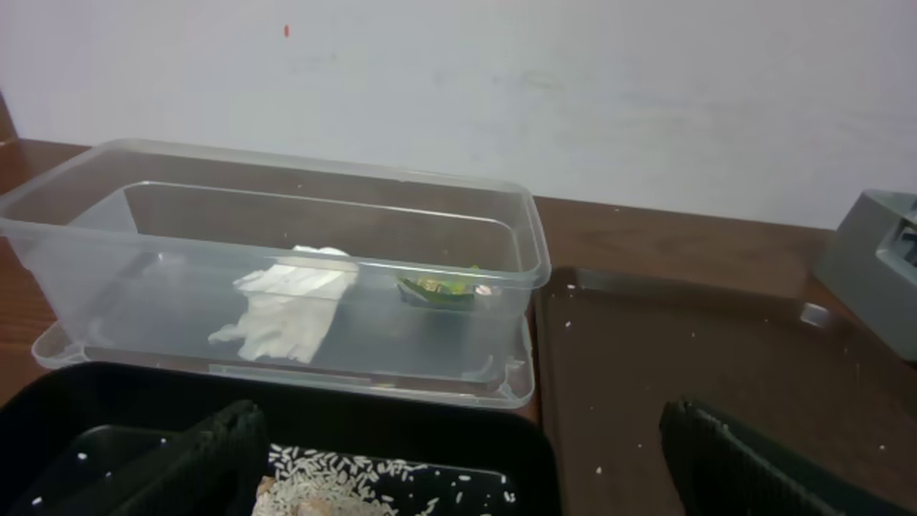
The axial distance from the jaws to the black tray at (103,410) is 4.9 inches.
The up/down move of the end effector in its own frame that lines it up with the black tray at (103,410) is 4.7 inches down.
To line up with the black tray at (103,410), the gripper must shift left.
